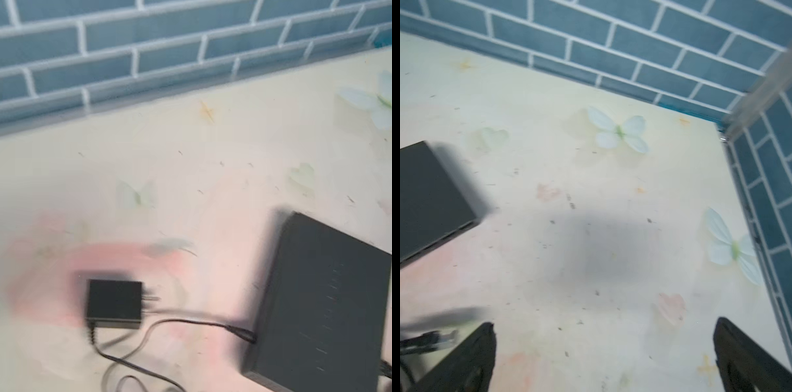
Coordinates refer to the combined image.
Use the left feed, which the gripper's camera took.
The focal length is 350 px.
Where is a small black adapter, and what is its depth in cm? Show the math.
Pixel: (114, 301)
Edge pixels: (86, 303), (142, 305)
Apparent span = √((142 - 86)² + (305 - 303)²) = 56 px
True span ≈ 4.7 cm
Distance from the camera = focal length × true span / apparent span = 350 × 4.7 / 56 = 29.4 cm
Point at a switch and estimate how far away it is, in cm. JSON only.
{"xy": [323, 314], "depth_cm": 31.1}
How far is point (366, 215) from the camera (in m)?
0.392
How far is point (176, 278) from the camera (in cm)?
33.9
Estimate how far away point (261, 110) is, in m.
0.448
